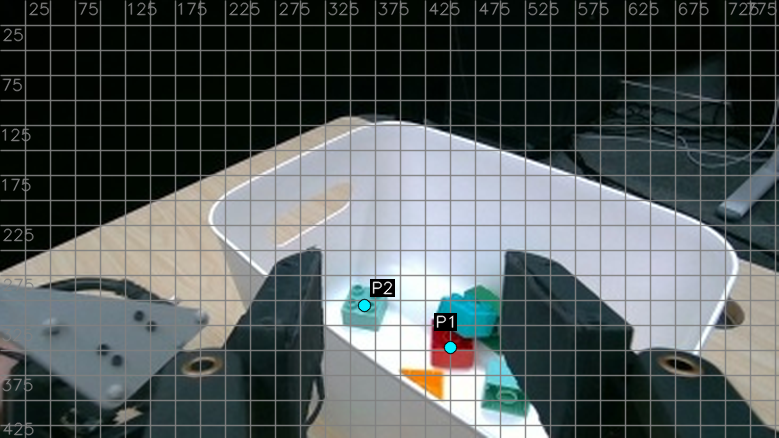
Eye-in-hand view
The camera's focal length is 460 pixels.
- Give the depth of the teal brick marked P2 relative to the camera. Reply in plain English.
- Depth: 38.0 cm.
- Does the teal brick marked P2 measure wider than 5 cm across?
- no
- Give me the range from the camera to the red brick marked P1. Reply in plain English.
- Around 34.7 cm.
